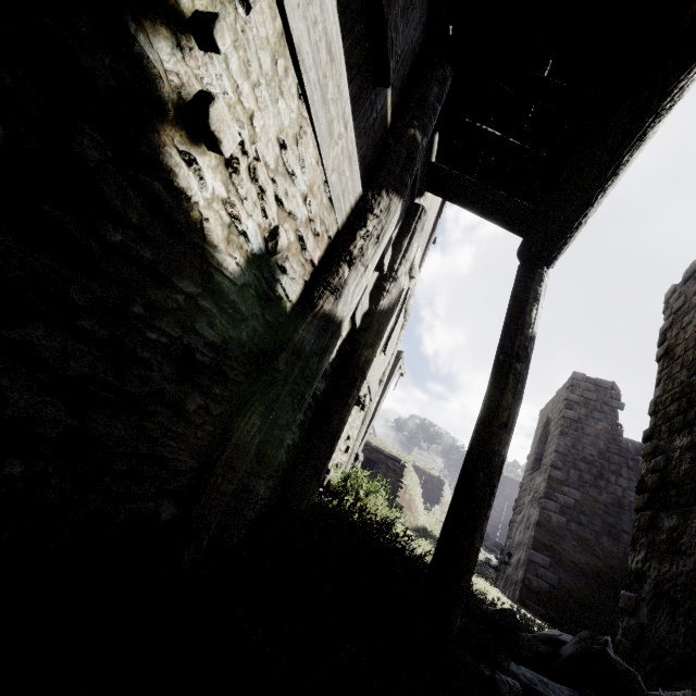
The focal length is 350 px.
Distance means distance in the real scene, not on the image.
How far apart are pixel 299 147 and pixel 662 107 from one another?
9.87 feet

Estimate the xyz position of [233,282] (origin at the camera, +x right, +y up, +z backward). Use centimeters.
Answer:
(-61, 35, -185)

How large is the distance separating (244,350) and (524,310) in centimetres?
387

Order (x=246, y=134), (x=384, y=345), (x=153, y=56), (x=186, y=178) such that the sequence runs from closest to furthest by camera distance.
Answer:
1. (x=153, y=56)
2. (x=186, y=178)
3. (x=246, y=134)
4. (x=384, y=345)

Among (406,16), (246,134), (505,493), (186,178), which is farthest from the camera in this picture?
(505,493)

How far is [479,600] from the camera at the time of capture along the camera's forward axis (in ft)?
19.7

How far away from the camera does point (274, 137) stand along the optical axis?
175cm

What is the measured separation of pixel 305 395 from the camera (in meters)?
2.57

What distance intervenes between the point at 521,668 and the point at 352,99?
5.47 m

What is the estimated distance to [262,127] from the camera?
1.66 m

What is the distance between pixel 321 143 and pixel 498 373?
342 centimetres

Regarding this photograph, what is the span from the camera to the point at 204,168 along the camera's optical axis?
1.44 metres

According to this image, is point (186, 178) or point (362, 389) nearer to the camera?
point (186, 178)

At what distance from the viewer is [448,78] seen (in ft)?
11.8

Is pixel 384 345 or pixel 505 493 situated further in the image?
pixel 505 493

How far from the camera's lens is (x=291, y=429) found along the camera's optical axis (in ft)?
8.51

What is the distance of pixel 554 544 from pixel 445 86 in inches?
639

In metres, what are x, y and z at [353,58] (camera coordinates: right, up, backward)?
(0.04, 1.78, -2.14)

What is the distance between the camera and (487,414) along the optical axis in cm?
419

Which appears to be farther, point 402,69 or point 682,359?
point 682,359

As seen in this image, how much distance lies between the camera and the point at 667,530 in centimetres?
671

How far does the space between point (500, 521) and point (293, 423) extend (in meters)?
48.5

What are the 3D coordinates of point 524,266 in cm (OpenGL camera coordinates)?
(247, 113, -487)
